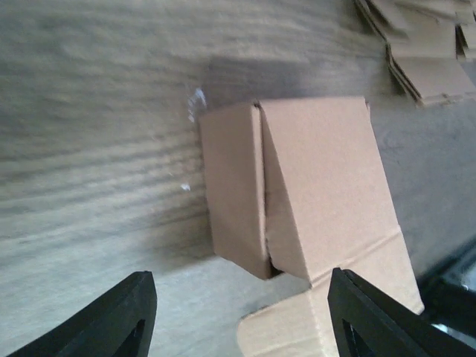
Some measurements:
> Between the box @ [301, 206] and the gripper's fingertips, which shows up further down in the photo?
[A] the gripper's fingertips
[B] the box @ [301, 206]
A
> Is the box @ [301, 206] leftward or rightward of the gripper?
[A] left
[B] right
B
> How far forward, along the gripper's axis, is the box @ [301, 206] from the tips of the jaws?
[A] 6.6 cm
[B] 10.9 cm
A
